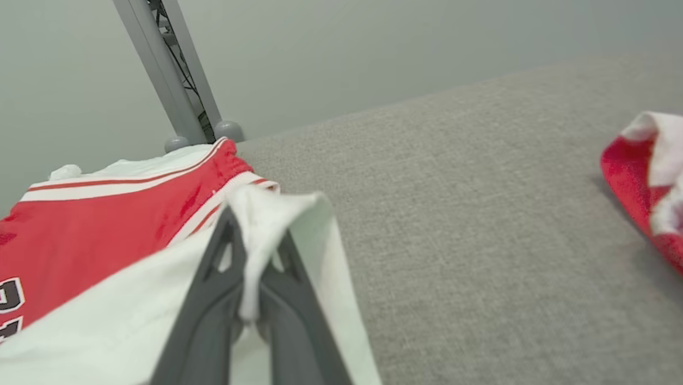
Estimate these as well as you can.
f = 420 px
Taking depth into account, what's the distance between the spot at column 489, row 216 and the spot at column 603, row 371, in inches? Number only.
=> 2.7
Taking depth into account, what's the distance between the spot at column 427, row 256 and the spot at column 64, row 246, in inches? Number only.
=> 7.3
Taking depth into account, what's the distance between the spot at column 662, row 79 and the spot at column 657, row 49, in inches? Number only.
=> 2.0
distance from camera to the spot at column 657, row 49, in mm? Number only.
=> 295
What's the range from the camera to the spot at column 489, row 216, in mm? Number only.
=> 186
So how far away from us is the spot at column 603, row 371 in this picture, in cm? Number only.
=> 13.1
